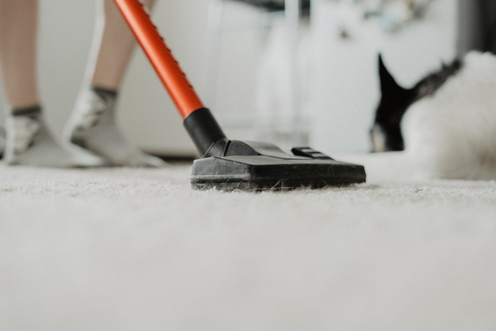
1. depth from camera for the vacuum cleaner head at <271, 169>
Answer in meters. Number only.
0.798
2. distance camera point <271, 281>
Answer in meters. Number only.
0.617
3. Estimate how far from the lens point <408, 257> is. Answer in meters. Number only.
0.620
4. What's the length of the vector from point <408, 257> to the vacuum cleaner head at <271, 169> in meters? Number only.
0.247
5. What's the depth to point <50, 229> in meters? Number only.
0.657
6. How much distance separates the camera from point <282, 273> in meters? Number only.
0.619
